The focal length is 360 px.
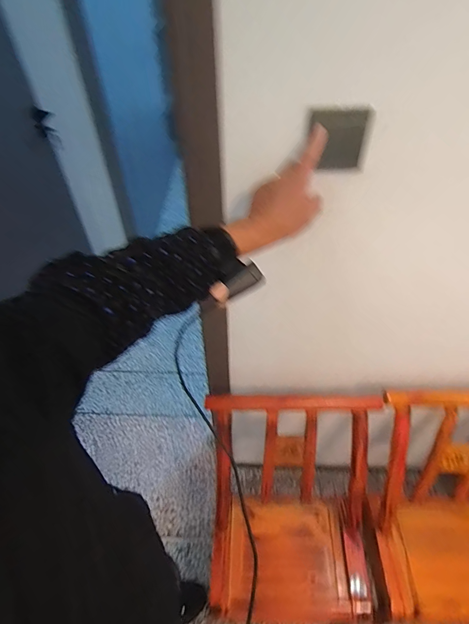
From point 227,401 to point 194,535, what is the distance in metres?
1.22

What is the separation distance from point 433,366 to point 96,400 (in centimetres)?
225.3

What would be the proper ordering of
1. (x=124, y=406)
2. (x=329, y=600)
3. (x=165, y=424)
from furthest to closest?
(x=124, y=406) > (x=165, y=424) > (x=329, y=600)

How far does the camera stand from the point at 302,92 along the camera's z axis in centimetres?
70.8

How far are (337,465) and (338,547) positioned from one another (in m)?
0.64

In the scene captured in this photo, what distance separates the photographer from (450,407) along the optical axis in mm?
1017

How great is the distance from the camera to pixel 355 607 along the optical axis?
113.4 cm

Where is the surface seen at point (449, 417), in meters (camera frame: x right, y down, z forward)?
(0.618, 0.304, 1.032)

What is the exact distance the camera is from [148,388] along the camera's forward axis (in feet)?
8.66

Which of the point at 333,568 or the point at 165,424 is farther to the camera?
the point at 165,424

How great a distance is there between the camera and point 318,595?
1152mm

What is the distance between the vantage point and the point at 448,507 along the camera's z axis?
121.1cm

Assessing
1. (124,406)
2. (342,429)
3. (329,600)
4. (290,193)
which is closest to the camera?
(290,193)

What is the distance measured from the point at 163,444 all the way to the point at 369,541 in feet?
4.50

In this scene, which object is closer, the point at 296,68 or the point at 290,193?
the point at 290,193

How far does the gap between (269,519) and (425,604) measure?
521 millimetres

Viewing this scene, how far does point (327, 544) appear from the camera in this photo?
1.22 meters

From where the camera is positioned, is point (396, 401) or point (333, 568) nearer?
point (396, 401)

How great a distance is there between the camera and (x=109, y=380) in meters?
2.75

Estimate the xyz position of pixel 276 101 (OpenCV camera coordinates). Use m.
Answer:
(0.078, -0.397, 0.675)

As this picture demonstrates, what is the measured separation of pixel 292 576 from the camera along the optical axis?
1183 mm

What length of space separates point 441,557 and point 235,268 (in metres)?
1.23

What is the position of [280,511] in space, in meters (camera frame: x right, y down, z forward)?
(0.162, 0.711, 1.275)
